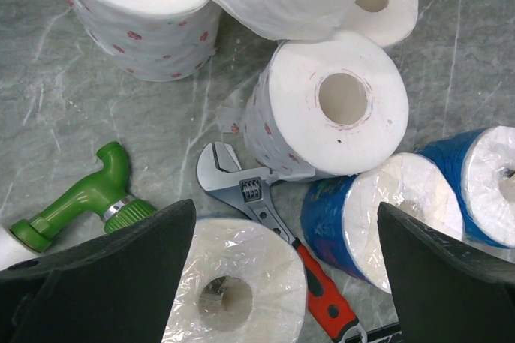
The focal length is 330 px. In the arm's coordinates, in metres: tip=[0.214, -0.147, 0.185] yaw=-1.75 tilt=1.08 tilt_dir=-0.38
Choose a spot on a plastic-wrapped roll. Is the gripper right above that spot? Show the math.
Plastic-wrapped roll: at (492, 160)
Going straight down, the gripper lands at: (230, 214)
Offset right in the image ~ 0.210 m
Offset up in the image ~ 0.048 m
Image right, in the arm's axes = (cos(yaw), sin(yaw)) = (cos(-1.75), sin(-1.75)) = (-0.178, -0.984)
Image up, in the arm's axes = (-sin(yaw), cos(yaw)) = (0.984, -0.178)
Move = offset right * image right + offset up * image up = 0.210 * (-0.178, -0.984) + 0.048 * (0.984, -0.178) = (0.010, -0.215) m
New position = tip + move = (0.214, -0.147) + (0.010, -0.215) = (0.224, -0.362) m
Length of the move = sqrt(0.010**2 + (-0.215)**2) = 0.215 m
Lined up (within 0.02 m)? 0.215 >= 0.02, so no
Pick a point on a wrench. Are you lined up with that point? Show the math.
Wrench: at (238, 186)
Going straight down, the gripper lands at: (230, 214)
Offset right in the image ~ 0.004 m
Offset up in the image ~ 0.026 m
Image right, in the arm's axes = (cos(yaw), sin(yaw)) = (cos(-1.75), sin(-1.75)) = (-0.178, -0.984)
Image up, in the arm's axes = (-sin(yaw), cos(yaw)) = (0.984, -0.178)
Move = offset right * image right + offset up * image up = 0.004 * (-0.178, -0.984) + 0.026 * (0.984, -0.178) = (0.025, -0.009) m
New position = tip + move = (0.214, -0.147) + (0.025, -0.009) = (0.239, -0.156) m
Length of the move = sqrt(0.025**2 + (-0.009)**2) = 0.027 m
Lined up (within 0.02 m)? 0.027 >= 0.02, so no
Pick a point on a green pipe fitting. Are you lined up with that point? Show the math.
Green pipe fitting: at (98, 196)
Going straight down, the gripper lands at: (230, 214)
Offset right in the image ~ -0.108 m
Offset up in the image ~ 0.012 m
Image right, in the arm's axes = (cos(yaw), sin(yaw)) = (cos(-1.75), sin(-1.75)) = (-0.178, -0.984)
Image up, in the arm's axes = (-sin(yaw), cos(yaw)) = (0.984, -0.178)
Move = offset right * image right + offset up * image up = -0.108 * (-0.178, -0.984) + 0.012 * (0.984, -0.178) = (0.031, 0.104) m
New position = tip + move = (0.214, -0.147) + (0.031, 0.104) = (0.245, -0.043) m
Length of the move = sqrt(0.031**2 + 0.104**2) = 0.109 m
Lined up (within 0.02 m)? 0.109 >= 0.02, so no
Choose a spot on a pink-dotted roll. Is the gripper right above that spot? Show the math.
Pink-dotted roll: at (152, 25)
Going straight down, the gripper lands at: (230, 214)
Offset right in the image ~ -0.072 m
Offset up in the image ~ 0.120 m
Image right, in the arm's axes = (cos(yaw), sin(yaw)) = (cos(-1.75), sin(-1.75)) = (-0.178, -0.984)
Image up, in the arm's axes = (-sin(yaw), cos(yaw)) = (0.984, -0.178)
Move = offset right * image right + offset up * image up = -0.072 * (-0.178, -0.984) + 0.120 * (0.984, -0.178) = (0.131, 0.049) m
New position = tip + move = (0.214, -0.147) + (0.131, 0.049) = (0.345, -0.098) m
Length of the move = sqrt(0.131**2 + 0.049**2) = 0.140 m
Lined up (within 0.02 m)? 0.140 >= 0.02, so no
